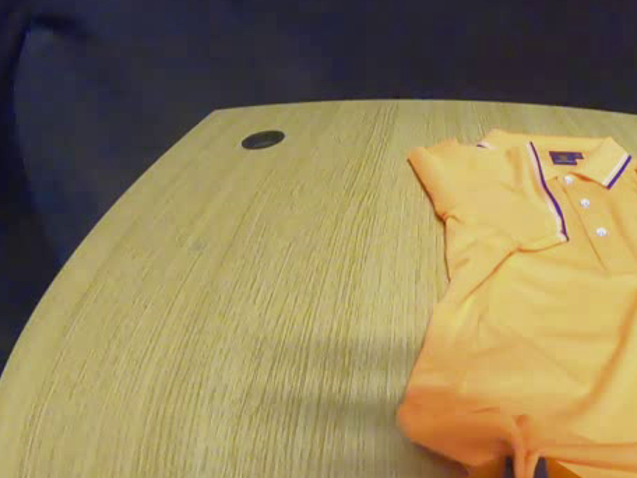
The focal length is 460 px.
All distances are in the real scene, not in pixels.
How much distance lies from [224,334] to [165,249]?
0.472ft

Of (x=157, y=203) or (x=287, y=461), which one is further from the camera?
(x=157, y=203)

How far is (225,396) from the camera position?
0.27 m

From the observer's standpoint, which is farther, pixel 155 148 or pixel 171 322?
pixel 155 148

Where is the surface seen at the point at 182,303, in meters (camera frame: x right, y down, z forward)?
(-0.113, 0.053, 0.347)

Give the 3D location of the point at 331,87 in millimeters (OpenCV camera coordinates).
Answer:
(2, -262, 667)

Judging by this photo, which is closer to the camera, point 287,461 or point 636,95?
point 287,461

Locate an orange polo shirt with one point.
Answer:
(606,326)

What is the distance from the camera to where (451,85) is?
2.012 feet

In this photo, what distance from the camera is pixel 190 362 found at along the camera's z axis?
0.30 meters

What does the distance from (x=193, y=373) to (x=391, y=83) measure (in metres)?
0.53

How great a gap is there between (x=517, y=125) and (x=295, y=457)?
52.0cm

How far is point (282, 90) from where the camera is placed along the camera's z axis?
0.69 m

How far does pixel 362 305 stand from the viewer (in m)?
0.31

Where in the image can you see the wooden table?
(187, 355)

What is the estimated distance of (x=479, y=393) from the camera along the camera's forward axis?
22.6 centimetres

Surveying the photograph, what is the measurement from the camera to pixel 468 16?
526 mm

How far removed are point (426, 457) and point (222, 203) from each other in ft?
1.13

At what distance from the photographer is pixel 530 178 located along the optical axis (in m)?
0.39
